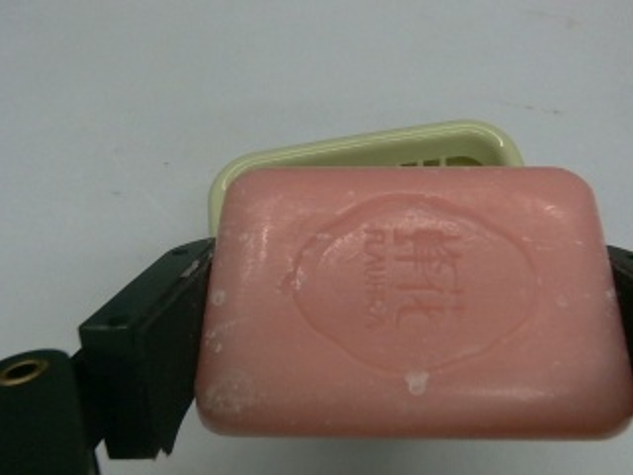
1. Which object, the spot at (432, 432) or the pale yellow-green soap dish located at (362, 151), has more distance to the camera?
A: the spot at (432, 432) B: the pale yellow-green soap dish located at (362, 151)
B
2. The spot at (422, 236) or the spot at (378, 68), which one's closer?
A: the spot at (378, 68) B: the spot at (422, 236)
B
3. what's the real distance the spot at (270, 121) to the pale yellow-green soap dish located at (362, 151)
A: 70 millimetres B: 122 millimetres
A
4. Compute the depth of the spot at (436, 345) in camera coordinates.
A: 15 millimetres B: 71 millimetres C: 32 millimetres
B
5. What's the depth to the spot at (357, 448)?
A: 336 millimetres B: 500 millimetres C: 152 millimetres D: 226 millimetres
C
6. Could you estimate how far the spot at (143, 92) is from the camera?
A: 240 millimetres B: 112 millimetres
A
